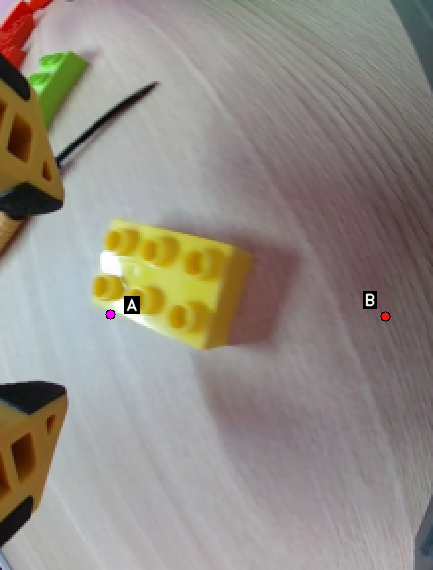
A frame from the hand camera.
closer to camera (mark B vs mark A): mark B
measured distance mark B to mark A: 10.5 cm
